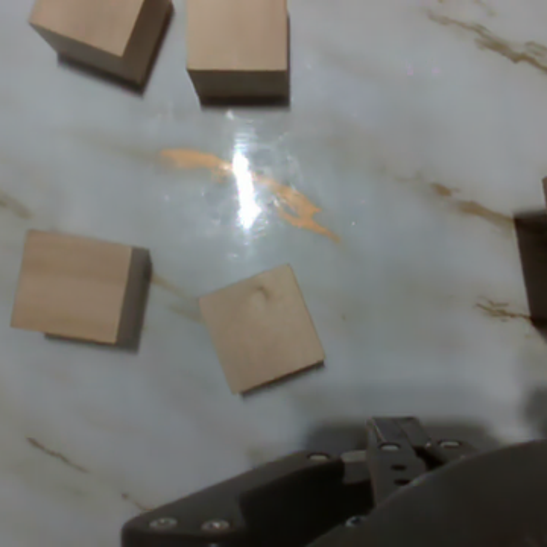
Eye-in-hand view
breadth of the block at [256, 312]:
47mm
measured depth of the block at [256, 312]:
327mm
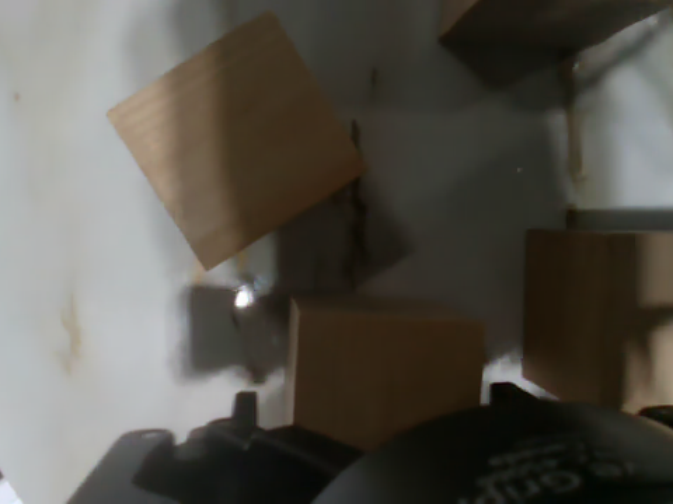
measured depth of the block at [233, 133]:
194mm
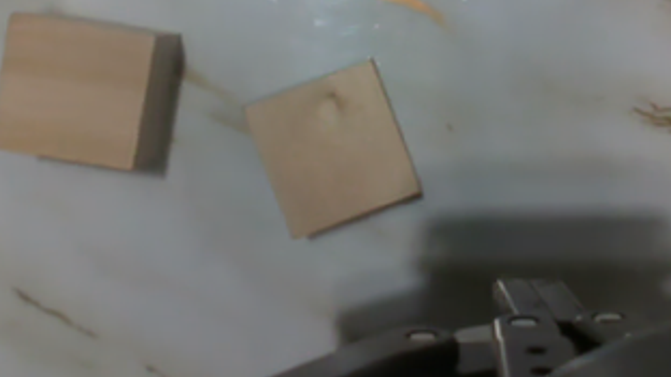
measured depth of the block at [323, 128]:
337mm
